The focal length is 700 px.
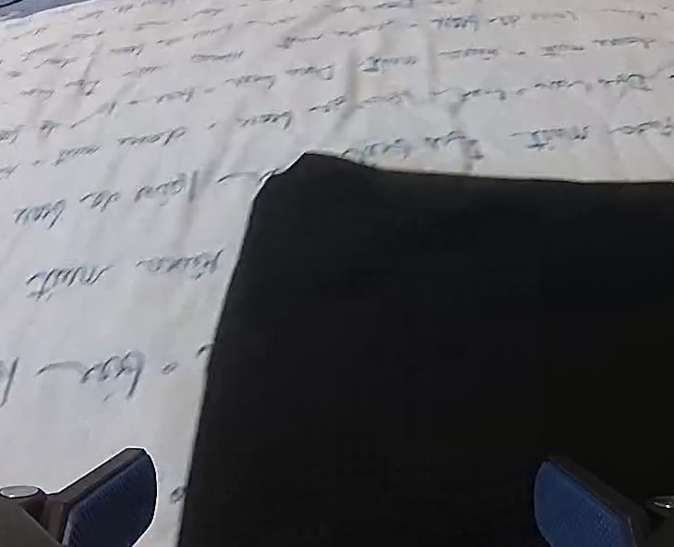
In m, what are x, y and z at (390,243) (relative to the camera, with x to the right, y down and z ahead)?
(0.021, -0.012, 0.274)

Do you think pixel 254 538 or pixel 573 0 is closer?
pixel 254 538

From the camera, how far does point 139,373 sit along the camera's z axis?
0.902 feet

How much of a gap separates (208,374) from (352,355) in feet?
0.18

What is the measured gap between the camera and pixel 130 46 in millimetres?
585

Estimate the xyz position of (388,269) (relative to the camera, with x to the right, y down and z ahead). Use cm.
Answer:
(1.9, -0.2, 26.2)

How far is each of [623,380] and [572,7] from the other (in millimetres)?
427

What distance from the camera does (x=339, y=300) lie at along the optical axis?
25.3 centimetres

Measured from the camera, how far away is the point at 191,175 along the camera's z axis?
0.39 metres

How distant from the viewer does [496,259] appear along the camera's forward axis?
0.848ft

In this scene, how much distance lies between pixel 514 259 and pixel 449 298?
33 mm

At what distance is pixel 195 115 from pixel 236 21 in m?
0.19

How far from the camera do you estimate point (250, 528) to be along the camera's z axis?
18.5 cm

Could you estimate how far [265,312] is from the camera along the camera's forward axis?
0.26 meters

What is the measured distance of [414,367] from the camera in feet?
0.74

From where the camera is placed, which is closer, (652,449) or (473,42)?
(652,449)

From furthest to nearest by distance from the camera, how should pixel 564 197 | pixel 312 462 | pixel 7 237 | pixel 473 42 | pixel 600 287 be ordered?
pixel 473 42 → pixel 7 237 → pixel 564 197 → pixel 600 287 → pixel 312 462

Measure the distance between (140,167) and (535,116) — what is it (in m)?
0.24

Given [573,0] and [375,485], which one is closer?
[375,485]

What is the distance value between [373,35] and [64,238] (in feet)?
0.95

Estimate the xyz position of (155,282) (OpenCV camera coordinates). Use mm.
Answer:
(-85, 4, 320)

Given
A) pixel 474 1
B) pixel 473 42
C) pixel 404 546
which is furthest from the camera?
pixel 474 1

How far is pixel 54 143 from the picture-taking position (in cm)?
45.2
